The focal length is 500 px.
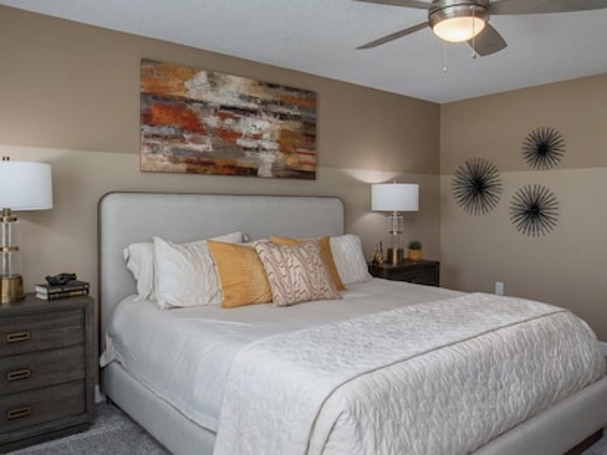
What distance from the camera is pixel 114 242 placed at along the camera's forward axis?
3.17m

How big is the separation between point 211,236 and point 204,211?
0.60 ft

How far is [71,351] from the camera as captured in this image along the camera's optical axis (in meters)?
2.71

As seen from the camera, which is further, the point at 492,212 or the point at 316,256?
the point at 492,212

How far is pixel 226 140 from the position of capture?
12.2 ft

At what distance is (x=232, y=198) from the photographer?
3682 millimetres

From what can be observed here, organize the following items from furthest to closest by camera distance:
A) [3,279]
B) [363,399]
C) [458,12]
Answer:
[3,279] → [458,12] → [363,399]

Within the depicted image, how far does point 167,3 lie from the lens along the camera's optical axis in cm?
280

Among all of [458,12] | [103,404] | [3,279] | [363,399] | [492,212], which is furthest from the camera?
[492,212]

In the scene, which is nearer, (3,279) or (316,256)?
(3,279)

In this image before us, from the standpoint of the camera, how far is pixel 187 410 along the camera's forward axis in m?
2.23

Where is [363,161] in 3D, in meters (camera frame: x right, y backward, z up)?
(0.57, -4.73, 0.63)

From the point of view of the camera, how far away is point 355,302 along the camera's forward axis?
3026 millimetres

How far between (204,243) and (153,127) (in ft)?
2.92

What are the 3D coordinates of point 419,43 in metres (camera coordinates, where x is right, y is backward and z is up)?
(0.80, -3.45, 1.28)

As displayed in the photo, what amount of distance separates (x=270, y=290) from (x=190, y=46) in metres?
1.85

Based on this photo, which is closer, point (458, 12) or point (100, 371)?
point (458, 12)

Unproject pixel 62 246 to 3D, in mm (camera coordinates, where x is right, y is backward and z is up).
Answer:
(-1467, -3090, -115)

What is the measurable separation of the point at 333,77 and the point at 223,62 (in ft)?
3.62

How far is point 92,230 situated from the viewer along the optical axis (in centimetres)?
320

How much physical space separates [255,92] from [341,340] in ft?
7.92

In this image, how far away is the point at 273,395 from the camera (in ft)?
5.80

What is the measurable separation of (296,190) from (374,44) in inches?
70.3
